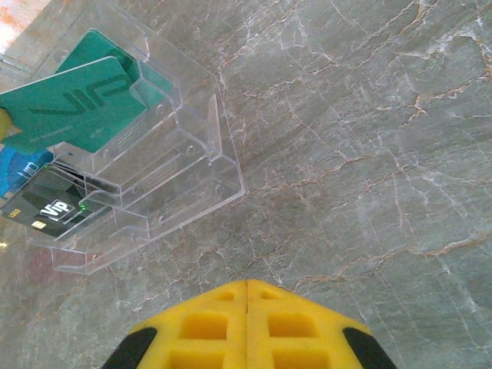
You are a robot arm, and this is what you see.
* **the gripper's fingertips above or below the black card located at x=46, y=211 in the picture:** below
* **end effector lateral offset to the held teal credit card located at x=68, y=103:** 4.0 inches to the left
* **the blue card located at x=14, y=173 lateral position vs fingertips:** 7.0 inches to the left
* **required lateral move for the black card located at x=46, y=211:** left
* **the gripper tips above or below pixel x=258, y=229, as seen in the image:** below
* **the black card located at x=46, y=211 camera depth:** 9.6 inches
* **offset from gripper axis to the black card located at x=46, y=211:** 6.5 inches to the left / 2.2 inches down
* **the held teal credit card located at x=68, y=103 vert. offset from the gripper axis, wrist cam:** 1.5 inches up
